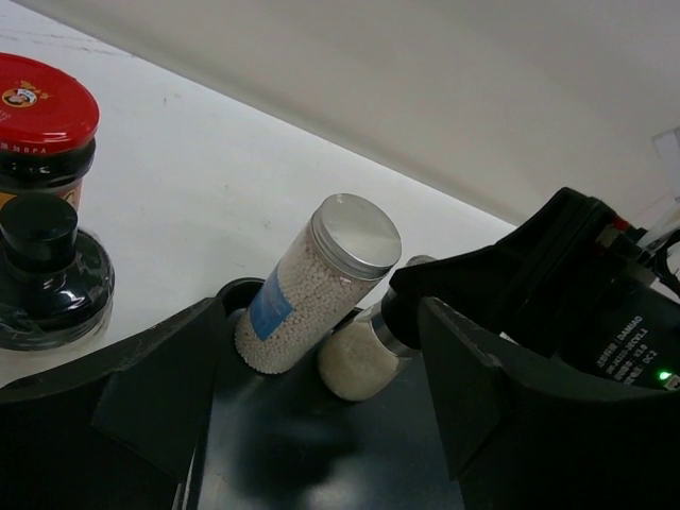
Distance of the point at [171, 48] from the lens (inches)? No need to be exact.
21 in

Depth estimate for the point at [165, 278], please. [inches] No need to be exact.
13 in

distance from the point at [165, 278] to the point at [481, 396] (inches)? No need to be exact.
12 in

